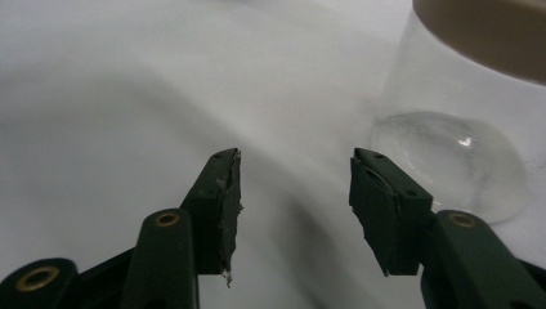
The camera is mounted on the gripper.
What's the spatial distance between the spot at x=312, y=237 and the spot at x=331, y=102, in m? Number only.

0.093

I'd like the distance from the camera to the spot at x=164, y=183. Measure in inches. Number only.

5.7

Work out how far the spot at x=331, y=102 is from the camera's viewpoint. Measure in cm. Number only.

18.1

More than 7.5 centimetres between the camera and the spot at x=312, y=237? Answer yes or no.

Yes.

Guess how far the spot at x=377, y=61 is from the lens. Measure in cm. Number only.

20.9

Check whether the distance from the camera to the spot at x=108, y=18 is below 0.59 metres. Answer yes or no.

Yes.

